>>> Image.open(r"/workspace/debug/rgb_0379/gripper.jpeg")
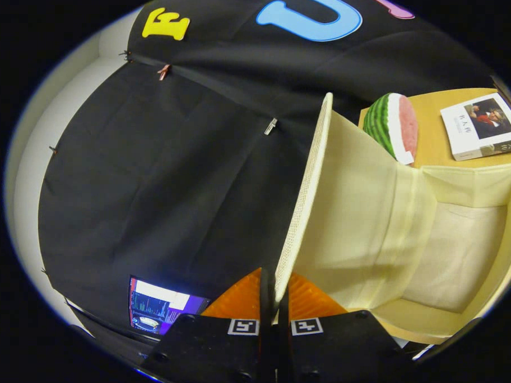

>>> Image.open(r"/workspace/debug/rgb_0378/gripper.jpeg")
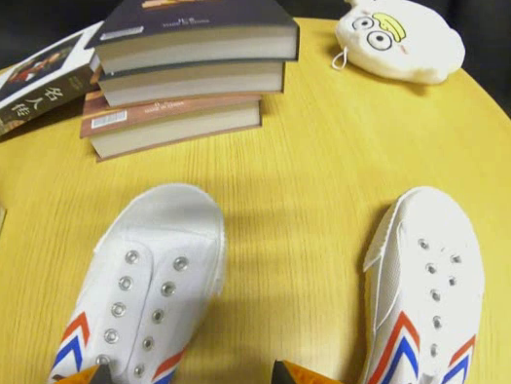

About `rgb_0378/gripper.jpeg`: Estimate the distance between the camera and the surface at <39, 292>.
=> 21.1 centimetres.
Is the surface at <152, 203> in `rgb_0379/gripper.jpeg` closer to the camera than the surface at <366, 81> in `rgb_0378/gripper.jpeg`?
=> No.
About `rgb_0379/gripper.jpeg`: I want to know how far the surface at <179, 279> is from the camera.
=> 83.9 centimetres.
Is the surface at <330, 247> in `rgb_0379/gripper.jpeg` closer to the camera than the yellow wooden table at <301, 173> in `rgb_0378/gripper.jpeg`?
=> Yes.
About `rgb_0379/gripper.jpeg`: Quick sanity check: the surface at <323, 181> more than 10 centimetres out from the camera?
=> Yes.
